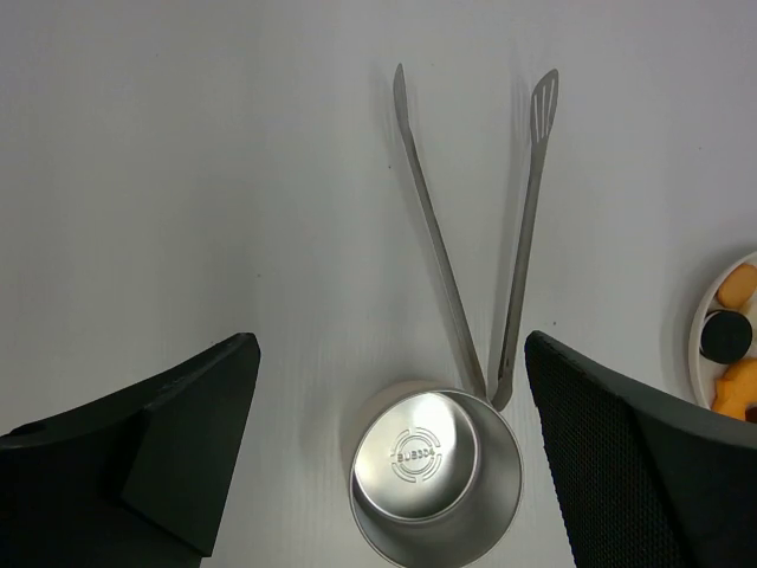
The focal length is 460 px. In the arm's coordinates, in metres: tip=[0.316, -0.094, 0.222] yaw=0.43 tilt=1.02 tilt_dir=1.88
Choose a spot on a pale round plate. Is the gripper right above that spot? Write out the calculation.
Pale round plate: at (705, 372)
Spot straight below the gripper: (338, 347)
Error right in the image ≈ 0.318 m
Error up in the image ≈ -0.022 m
Image right, in the arm's axes = (cos(yaw), sin(yaw)) = (cos(0.43), sin(0.43)) = (0.909, 0.417)
Image up, in the arm's axes = (-sin(yaw), cos(yaw)) = (-0.417, 0.909)
Move = error right × image right + error up × image up = 0.318 × (0.909, 0.417) + (-0.022) × (-0.417, 0.909) = (0.298, 0.113) m
New position = tip + move = (0.316, -0.094) + (0.298, 0.113) = (0.614, 0.019) m
Distance to move = √(0.298² + 0.113²) = 0.319 m
Lined up (within 0.02 m)? 0.319 ≥ 0.02, so no
